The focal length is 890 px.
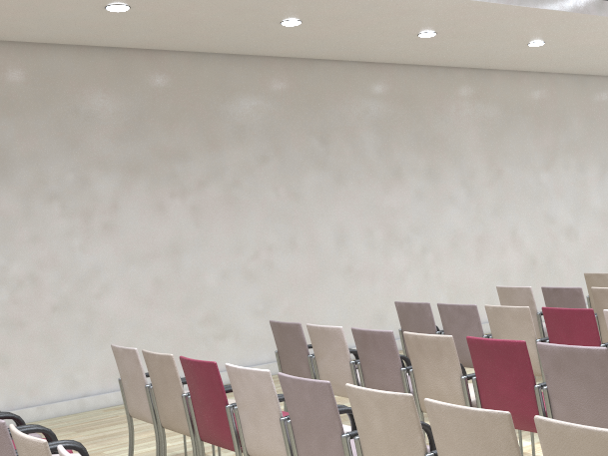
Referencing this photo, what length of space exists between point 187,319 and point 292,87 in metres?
2.87

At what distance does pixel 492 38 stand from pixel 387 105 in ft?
5.49

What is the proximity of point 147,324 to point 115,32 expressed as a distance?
9.42 ft

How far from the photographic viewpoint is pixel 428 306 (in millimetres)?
7119

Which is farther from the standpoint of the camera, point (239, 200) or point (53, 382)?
point (239, 200)

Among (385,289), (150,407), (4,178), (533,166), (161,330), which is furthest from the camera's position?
(533,166)

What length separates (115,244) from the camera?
29.2 feet

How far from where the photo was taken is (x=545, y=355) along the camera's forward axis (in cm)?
447

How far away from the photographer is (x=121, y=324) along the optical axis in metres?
8.89

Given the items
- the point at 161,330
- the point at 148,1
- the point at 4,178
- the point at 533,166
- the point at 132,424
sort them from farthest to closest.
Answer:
the point at 533,166, the point at 161,330, the point at 4,178, the point at 148,1, the point at 132,424

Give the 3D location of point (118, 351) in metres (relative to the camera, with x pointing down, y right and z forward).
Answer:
(0.82, -1.22, 6.00)

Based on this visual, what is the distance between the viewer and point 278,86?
32.7 ft

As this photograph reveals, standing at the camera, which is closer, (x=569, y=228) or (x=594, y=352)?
(x=594, y=352)

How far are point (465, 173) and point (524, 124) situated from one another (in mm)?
1357

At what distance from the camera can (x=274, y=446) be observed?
452 centimetres

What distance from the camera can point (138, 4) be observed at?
7.34 meters

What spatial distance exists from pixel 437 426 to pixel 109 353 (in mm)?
5998

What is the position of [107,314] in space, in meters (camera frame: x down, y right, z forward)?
(0.84, -1.90, 8.81)

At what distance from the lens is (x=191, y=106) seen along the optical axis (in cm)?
938

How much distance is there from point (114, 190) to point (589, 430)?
686cm

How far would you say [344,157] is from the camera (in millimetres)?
10416

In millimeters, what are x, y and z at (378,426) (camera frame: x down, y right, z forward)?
(823, 311, 3673)

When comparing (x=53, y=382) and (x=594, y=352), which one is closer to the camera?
(x=594, y=352)
